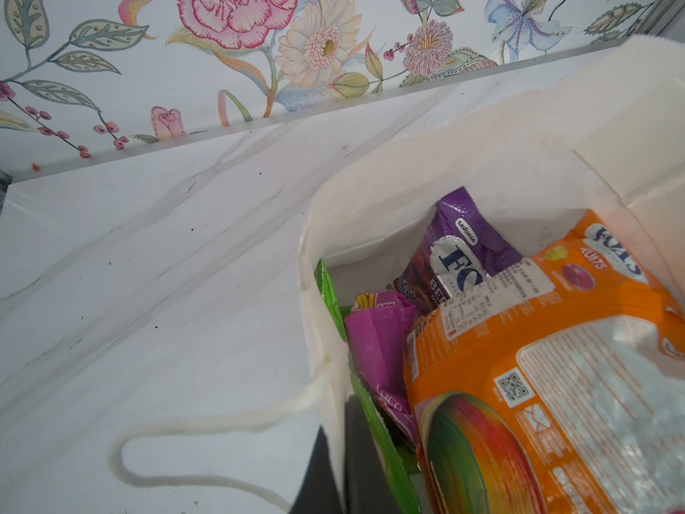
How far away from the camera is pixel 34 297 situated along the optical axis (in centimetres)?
36.9

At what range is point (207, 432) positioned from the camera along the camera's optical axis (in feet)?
1.012

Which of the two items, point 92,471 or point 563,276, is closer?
point 563,276

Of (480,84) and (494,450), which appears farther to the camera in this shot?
(480,84)

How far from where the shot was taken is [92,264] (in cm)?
38.4

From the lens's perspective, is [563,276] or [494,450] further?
[563,276]

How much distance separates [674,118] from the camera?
0.126m

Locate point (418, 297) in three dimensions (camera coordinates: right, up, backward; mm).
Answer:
(71, -35, -269)

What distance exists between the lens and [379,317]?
0.674 ft

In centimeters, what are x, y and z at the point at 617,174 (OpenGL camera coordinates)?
(14.9, 4.2, -15.3)

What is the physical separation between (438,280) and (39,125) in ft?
1.917

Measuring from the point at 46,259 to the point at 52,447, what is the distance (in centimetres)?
22.1

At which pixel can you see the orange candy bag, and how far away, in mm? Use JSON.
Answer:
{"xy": [561, 356], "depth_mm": 127}

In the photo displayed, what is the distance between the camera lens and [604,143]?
0.492ft

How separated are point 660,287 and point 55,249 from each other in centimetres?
59.7

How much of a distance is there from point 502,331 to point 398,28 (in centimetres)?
48.1

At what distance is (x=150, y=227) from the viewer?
1.324ft

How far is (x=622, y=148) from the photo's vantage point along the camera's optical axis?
146 millimetres
